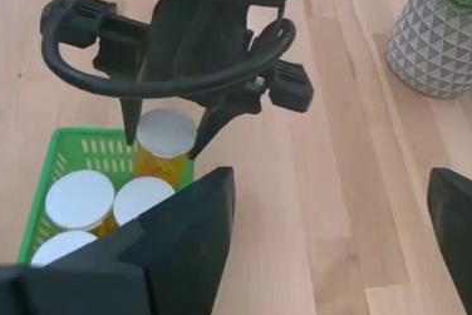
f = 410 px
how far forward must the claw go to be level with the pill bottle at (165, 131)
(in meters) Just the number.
0.193
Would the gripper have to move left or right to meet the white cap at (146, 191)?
left
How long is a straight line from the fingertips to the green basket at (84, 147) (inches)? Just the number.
11.3
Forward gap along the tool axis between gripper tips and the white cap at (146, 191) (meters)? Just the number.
0.172
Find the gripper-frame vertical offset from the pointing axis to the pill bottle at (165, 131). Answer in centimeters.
down by 5.6
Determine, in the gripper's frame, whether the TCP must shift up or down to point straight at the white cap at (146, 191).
down
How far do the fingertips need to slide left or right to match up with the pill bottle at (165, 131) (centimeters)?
left by 10.8
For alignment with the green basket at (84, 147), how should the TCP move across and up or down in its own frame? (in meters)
left by 0.181; down by 0.077
